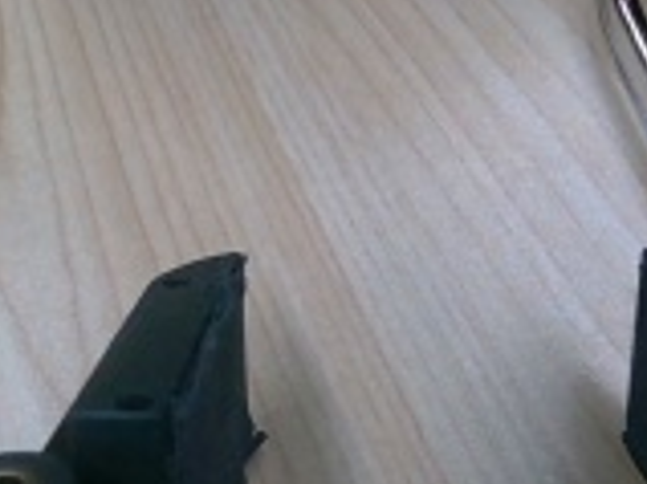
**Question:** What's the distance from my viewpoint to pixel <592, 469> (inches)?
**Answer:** 4.1 in

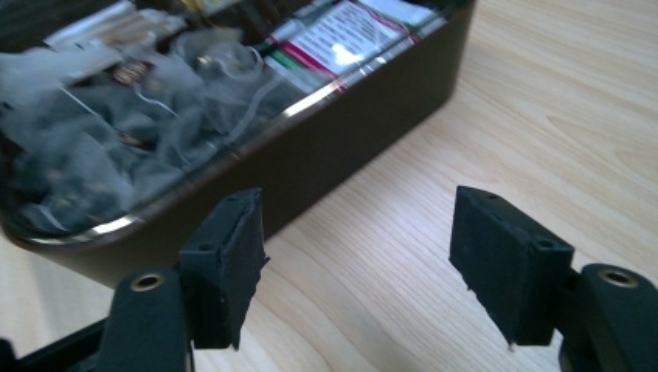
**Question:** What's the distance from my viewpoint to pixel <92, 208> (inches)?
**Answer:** 5.2 in

